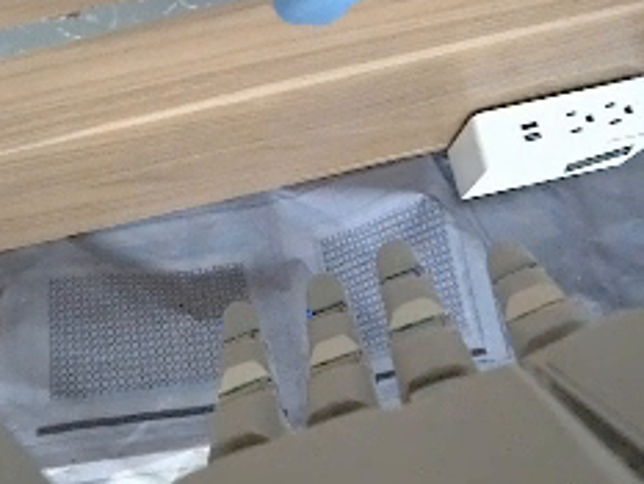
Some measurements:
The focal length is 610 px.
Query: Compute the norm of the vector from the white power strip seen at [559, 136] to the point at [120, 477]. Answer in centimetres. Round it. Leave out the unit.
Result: 41
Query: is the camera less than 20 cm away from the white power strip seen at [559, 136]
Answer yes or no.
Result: no
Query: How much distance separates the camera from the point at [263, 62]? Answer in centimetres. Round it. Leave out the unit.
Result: 35
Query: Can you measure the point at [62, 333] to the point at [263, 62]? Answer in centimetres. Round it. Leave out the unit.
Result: 27
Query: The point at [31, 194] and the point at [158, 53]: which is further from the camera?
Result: point at [31, 194]
